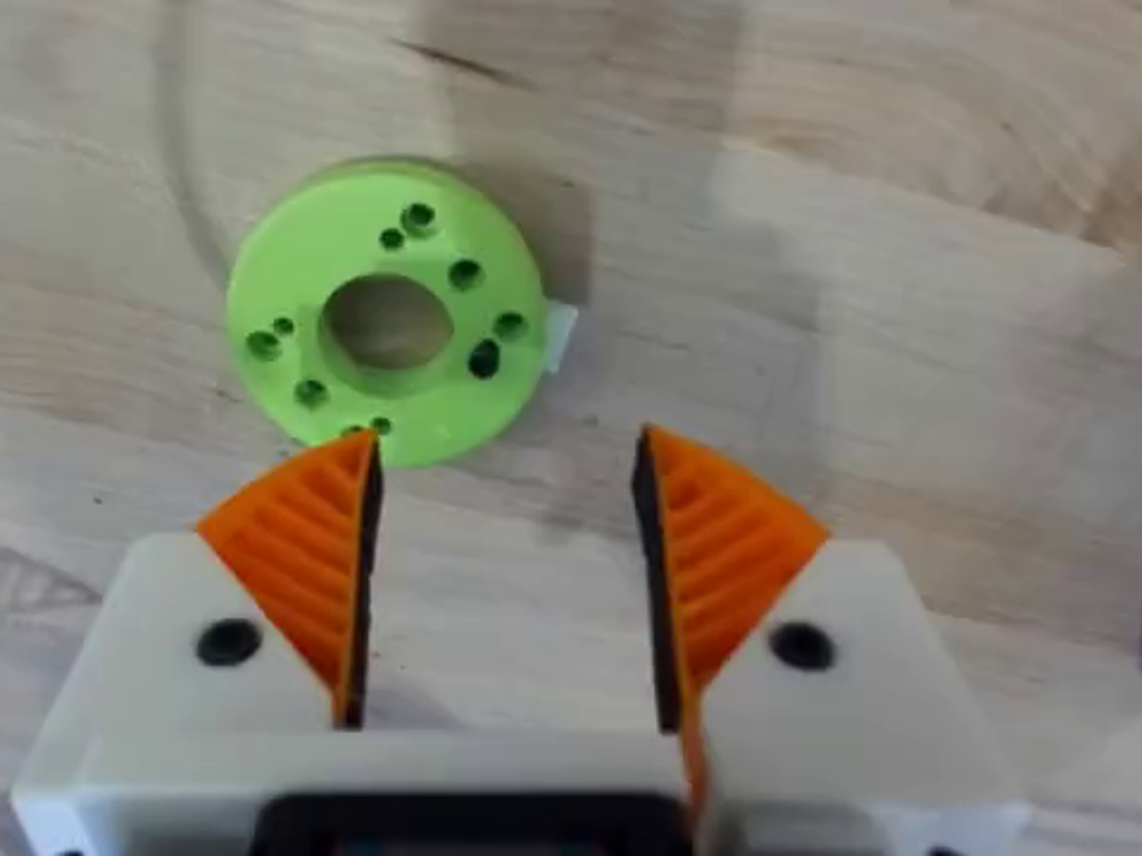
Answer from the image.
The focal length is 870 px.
The width of the green disc near (384, 224) is 0.087 m.
The camera is separated from the green disc near (384, 224) by 0.225 m.
